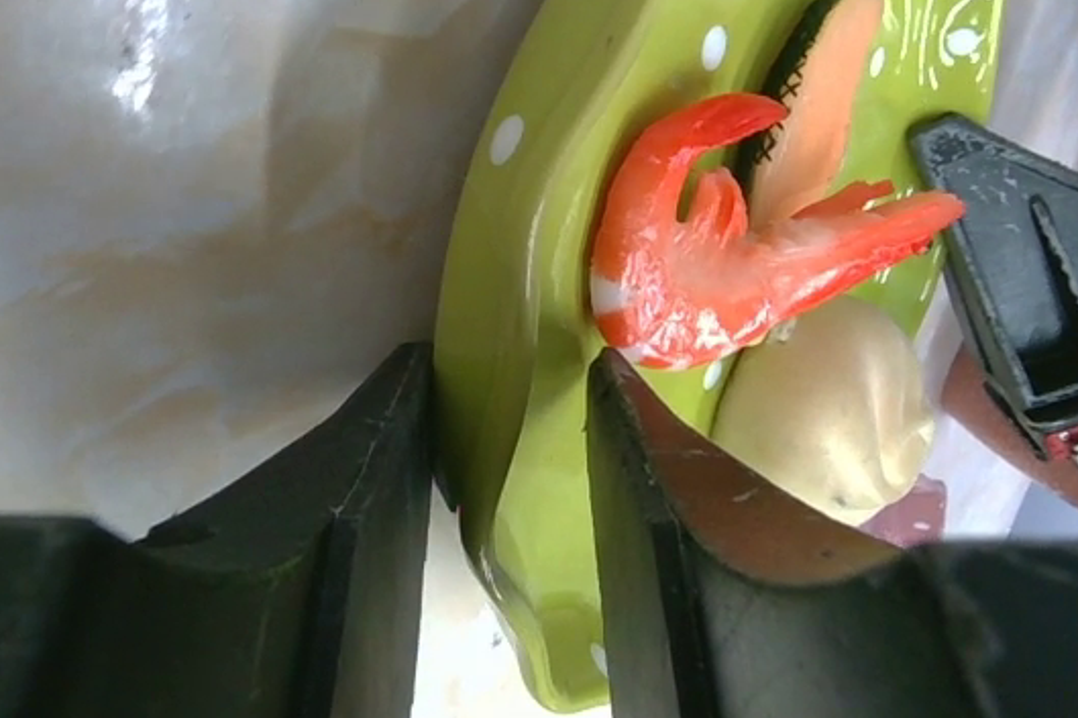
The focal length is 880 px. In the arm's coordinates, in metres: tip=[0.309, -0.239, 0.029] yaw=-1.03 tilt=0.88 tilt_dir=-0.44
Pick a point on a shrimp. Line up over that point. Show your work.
Shrimp: at (699, 280)
Where the gripper would land: (507, 365)
Gap right in the picture ≈ 0.025 m
Gap up in the picture ≈ 0.014 m
Picture right, in the arm's axes = (cos(yaw), sin(yaw)) = (cos(-1.03), sin(-1.03)) = (0.515, -0.857)
Picture up, in the arm's axes = (-sin(yaw), cos(yaw)) = (0.857, 0.515)
Move = gap right × picture right + gap up × picture up = 0.025 × (0.515, -0.857) + 0.014 × (0.857, 0.515) = (0.025, -0.014) m
Goal = tip + move = (0.309, -0.239) + (0.025, -0.014) = (0.334, -0.253) m
Distance to move = √(0.025² + (-0.014)²) = 0.029 m
Lined up already (within 0.02 m)? 0.029 ≥ 0.02, so no
